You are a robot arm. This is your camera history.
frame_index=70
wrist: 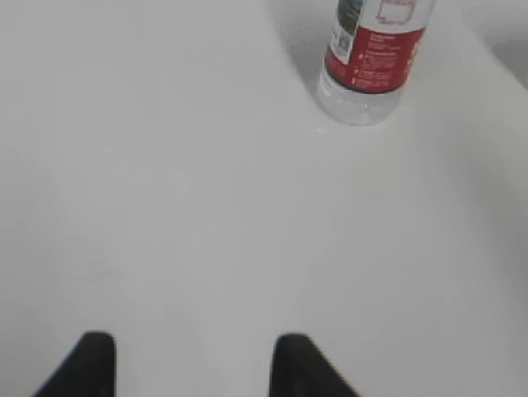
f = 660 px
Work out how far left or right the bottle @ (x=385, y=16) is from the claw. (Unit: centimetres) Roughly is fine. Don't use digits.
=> twelve centimetres right
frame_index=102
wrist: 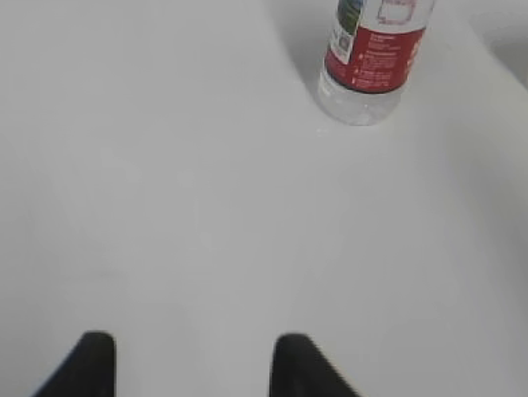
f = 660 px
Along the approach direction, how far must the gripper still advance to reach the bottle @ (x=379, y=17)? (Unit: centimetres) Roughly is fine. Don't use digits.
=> thirty-three centimetres
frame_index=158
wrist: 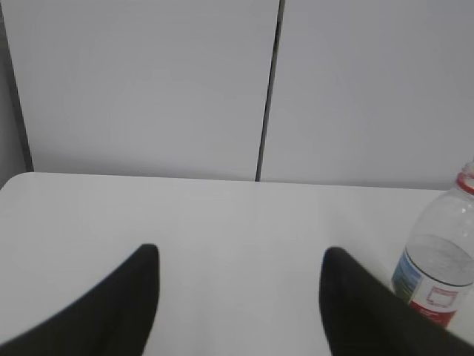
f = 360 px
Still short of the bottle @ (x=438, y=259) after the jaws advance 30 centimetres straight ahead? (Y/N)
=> N
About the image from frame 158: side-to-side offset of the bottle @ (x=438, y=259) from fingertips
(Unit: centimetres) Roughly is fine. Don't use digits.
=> seventeen centimetres right
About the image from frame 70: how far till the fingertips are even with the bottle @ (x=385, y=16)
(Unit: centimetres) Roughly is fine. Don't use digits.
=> thirty-three centimetres
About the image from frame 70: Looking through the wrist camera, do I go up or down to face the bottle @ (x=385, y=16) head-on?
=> up
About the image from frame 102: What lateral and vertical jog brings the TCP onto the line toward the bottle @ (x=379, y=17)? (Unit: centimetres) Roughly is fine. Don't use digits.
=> twelve centimetres right, two centimetres up
